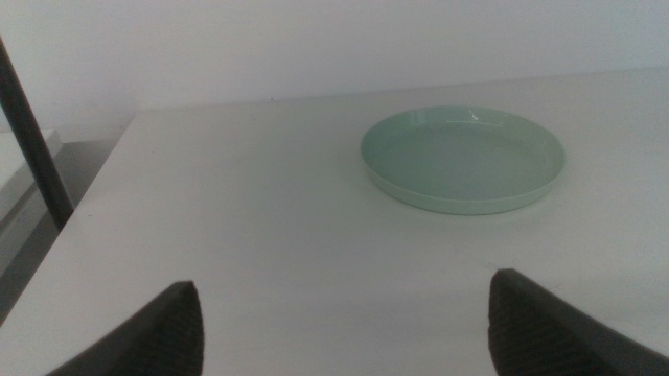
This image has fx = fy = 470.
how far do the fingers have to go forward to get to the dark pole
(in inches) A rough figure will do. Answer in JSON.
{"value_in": 11}
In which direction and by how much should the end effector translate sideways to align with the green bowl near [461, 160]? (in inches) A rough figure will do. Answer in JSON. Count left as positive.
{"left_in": -5}
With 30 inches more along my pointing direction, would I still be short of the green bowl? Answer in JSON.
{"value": false}
